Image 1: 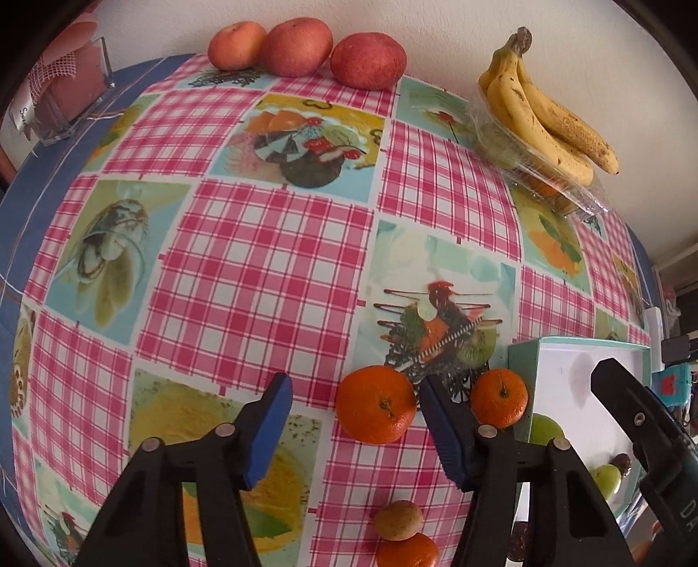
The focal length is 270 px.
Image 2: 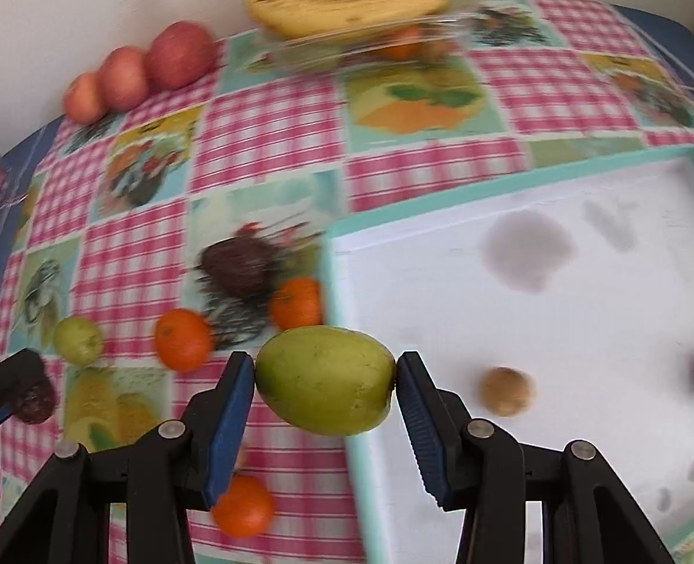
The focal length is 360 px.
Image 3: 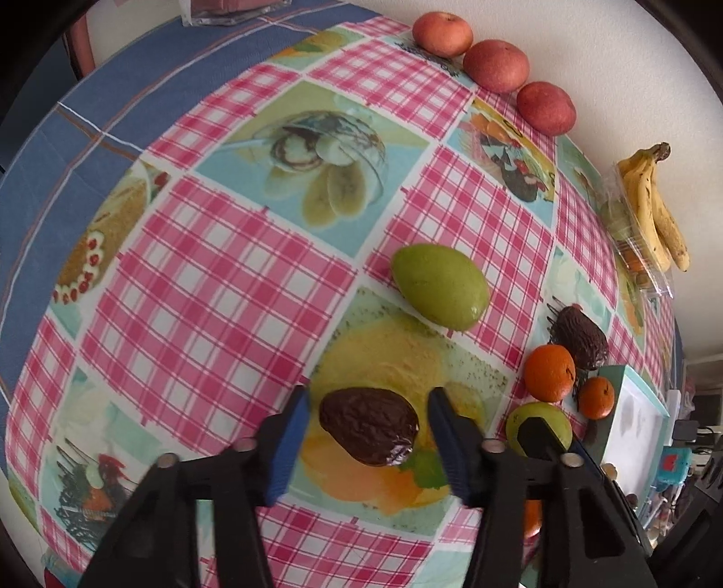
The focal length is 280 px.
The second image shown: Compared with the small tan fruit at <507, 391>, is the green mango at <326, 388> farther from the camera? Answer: no
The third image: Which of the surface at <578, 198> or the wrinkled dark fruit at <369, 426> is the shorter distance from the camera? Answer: the wrinkled dark fruit at <369, 426>
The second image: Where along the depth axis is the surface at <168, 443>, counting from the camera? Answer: 2.7 inches
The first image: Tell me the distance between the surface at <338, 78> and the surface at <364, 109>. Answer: 2.2 inches
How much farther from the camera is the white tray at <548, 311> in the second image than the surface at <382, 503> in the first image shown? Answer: 2.1 inches
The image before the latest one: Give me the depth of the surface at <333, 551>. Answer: 6.1 inches
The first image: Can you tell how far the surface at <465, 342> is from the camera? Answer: 6.3 inches
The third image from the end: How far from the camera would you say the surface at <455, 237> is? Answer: 6.8 inches
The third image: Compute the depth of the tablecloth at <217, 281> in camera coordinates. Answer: 4.8 inches
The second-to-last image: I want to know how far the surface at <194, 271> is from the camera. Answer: 9.1 inches
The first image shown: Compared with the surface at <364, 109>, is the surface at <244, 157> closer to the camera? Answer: yes
